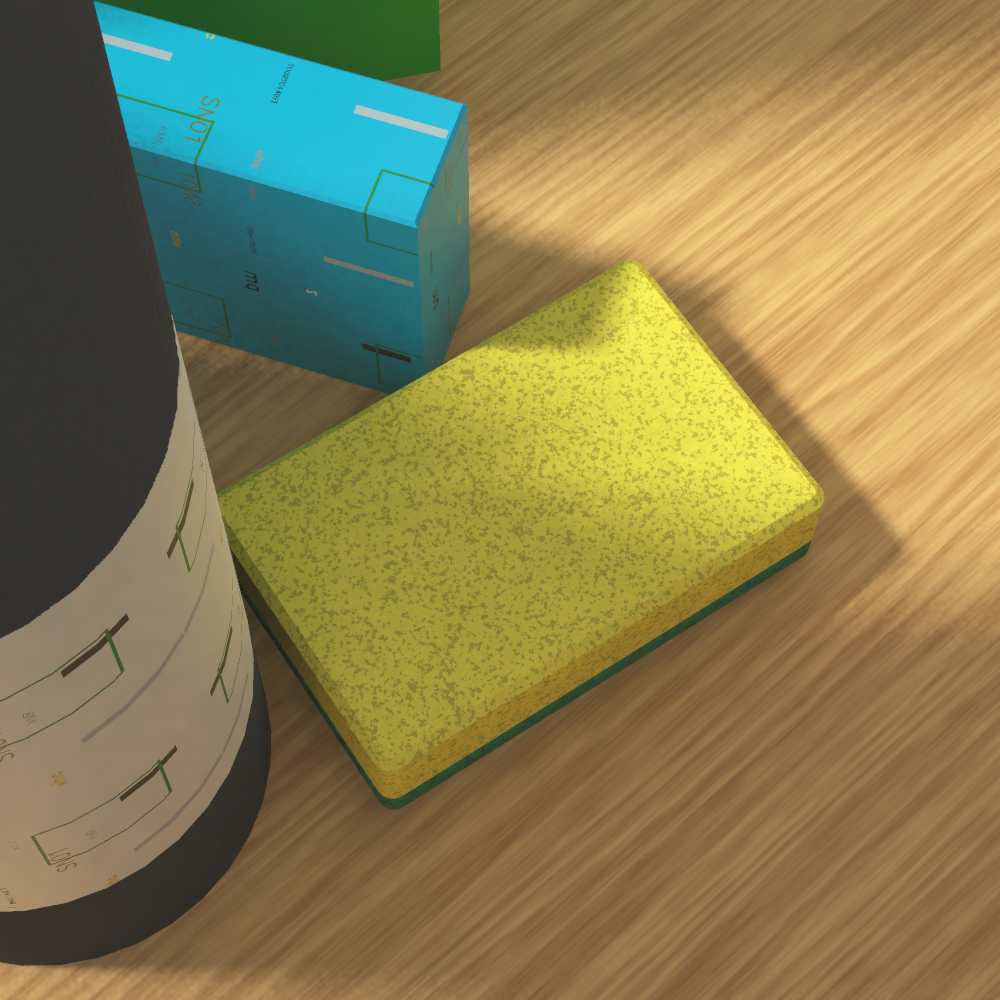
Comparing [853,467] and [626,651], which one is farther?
[853,467]

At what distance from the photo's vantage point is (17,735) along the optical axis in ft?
1.082

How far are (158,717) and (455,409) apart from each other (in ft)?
0.403

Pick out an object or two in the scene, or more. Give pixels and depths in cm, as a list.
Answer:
- box [296,201]: 43.2 cm

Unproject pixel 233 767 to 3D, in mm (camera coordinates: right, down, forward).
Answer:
(-49, 50, 416)

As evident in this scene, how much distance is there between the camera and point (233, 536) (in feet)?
1.474

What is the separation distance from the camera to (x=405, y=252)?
43.6cm

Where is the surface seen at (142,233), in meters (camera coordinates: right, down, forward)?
(-0.045, -0.034, 0.285)

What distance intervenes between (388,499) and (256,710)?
0.053m

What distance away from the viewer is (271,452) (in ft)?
1.598

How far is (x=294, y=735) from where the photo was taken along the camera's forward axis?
459 millimetres

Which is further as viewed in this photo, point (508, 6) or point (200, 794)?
point (508, 6)

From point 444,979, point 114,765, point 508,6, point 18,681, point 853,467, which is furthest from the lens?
point 508,6

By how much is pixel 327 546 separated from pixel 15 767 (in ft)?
0.391

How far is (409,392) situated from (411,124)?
0.189ft

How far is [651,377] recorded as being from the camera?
46.5cm

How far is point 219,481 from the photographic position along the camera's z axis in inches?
19.05

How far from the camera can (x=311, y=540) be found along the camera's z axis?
449 millimetres
